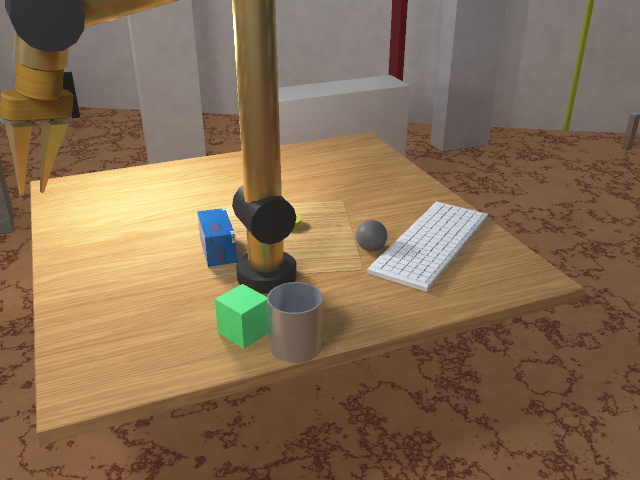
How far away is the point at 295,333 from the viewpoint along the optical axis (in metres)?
1.028

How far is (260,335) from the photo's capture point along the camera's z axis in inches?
43.68

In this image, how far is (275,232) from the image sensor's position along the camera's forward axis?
46.48 inches

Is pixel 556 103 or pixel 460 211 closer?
pixel 460 211

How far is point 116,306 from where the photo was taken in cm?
119.7

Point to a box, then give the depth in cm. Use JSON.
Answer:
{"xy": [217, 237], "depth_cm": 128.9}

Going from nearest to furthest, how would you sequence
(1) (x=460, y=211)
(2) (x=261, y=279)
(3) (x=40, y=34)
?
(3) (x=40, y=34)
(2) (x=261, y=279)
(1) (x=460, y=211)

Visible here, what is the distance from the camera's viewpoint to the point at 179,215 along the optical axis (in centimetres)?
151.8

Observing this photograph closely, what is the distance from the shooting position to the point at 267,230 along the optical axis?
117.1 cm

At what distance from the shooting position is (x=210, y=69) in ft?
13.040

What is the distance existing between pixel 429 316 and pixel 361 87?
161.5 cm

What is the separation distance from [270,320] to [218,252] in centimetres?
30.9

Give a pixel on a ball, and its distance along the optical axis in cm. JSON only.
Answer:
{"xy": [371, 235], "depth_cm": 133.0}

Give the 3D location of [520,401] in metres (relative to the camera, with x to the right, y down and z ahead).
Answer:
(0.576, 0.464, 1.852)

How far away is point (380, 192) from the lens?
1.628m

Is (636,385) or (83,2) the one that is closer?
(83,2)

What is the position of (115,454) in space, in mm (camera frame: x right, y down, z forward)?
(-534, 560, 1684)

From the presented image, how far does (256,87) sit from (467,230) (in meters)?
0.604

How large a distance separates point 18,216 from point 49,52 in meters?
2.235
